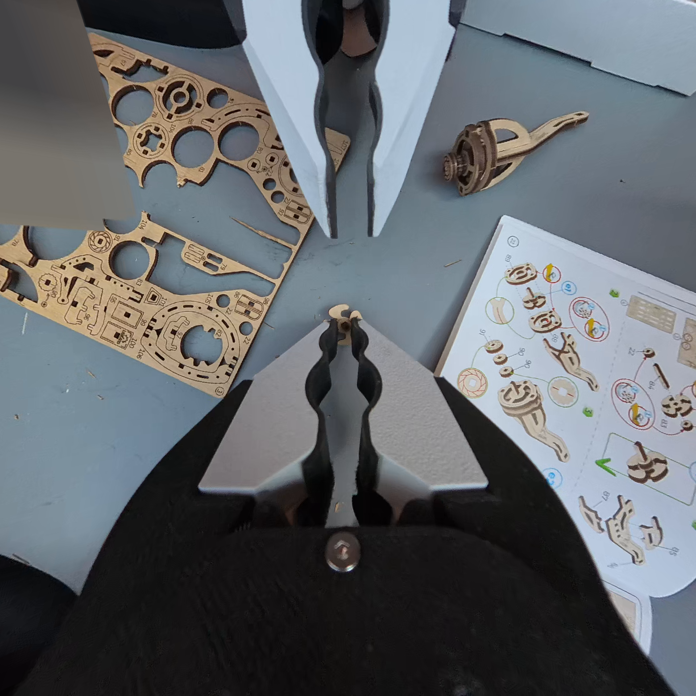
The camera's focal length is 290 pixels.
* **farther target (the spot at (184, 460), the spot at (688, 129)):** The spot at (688, 129)
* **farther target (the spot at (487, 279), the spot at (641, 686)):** The spot at (487, 279)
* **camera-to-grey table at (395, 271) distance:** 7 in
